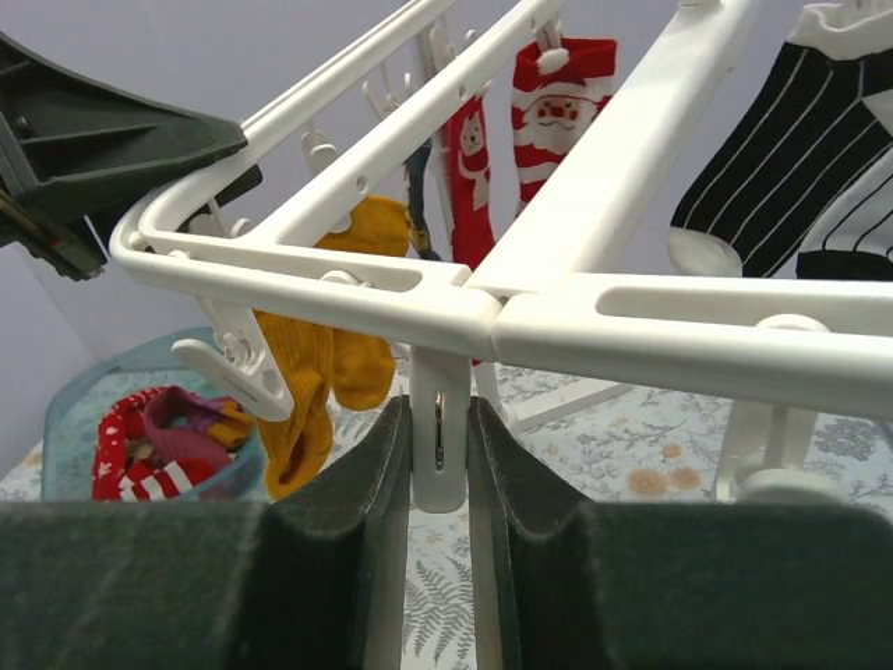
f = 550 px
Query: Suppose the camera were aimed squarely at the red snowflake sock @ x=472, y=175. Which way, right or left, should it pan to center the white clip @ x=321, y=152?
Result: left
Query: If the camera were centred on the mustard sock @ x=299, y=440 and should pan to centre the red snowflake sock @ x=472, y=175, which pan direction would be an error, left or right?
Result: left
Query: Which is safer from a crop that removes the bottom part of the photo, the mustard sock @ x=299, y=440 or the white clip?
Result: the white clip
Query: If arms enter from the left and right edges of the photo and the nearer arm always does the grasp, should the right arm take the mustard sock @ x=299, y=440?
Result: no
